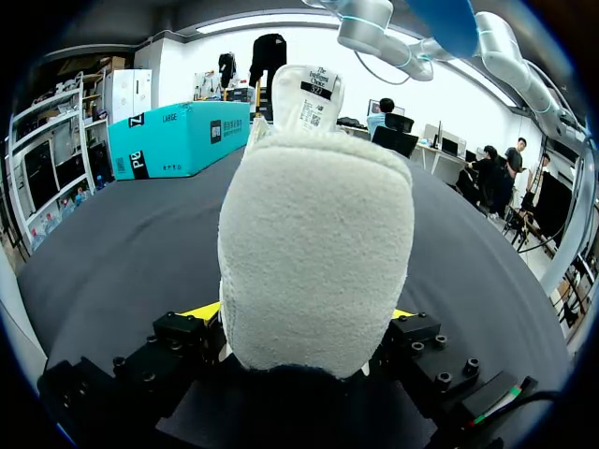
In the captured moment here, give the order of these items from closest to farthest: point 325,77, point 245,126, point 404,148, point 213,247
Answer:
point 325,77 → point 213,247 → point 245,126 → point 404,148

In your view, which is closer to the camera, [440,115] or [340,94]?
[340,94]

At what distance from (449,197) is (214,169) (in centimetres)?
56.0

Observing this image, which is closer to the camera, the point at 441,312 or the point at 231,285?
the point at 231,285

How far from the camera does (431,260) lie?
0.19m

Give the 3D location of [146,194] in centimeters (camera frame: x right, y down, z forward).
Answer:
(-28.0, -6.5, 28.3)

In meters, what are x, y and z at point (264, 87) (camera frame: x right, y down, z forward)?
(-0.450, -1.896, 2.125)

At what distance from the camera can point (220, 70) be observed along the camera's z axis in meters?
1.79

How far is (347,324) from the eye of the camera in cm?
5.2

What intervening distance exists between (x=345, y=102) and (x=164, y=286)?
3.22 m

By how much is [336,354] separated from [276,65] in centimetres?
225.8

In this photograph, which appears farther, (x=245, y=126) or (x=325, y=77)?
(x=245, y=126)

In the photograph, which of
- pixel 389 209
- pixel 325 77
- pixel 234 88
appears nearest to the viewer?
pixel 389 209

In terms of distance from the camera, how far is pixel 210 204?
0.848 feet

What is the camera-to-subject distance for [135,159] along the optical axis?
32.2 centimetres

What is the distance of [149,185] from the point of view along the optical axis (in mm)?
317

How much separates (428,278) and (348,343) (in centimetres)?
16.1

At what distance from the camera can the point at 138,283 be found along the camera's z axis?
13.1 cm

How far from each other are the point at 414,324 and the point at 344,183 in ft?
0.20

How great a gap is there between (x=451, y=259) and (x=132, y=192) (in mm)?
549

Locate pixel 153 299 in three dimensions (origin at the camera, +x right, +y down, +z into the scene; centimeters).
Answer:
(-11.8, 5.8, 12.3)

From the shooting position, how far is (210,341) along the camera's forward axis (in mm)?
69

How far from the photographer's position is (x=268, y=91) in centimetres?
187.5
